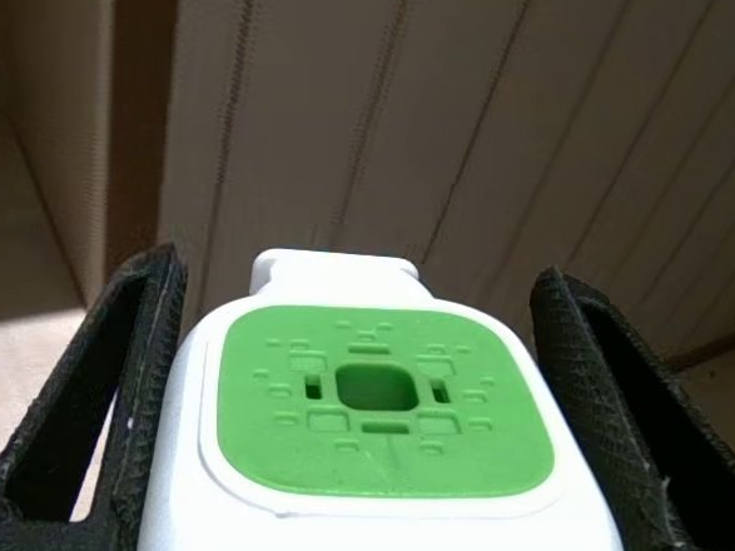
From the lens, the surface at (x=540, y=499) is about 7.7 centimetres away.
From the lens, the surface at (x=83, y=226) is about 25.9 centimetres away.
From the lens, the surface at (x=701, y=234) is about 109.5 centimetres away.
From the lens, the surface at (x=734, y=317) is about 143.8 centimetres away.
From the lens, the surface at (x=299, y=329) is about 9.1 centimetres away.
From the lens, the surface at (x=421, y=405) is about 8.4 centimetres away.
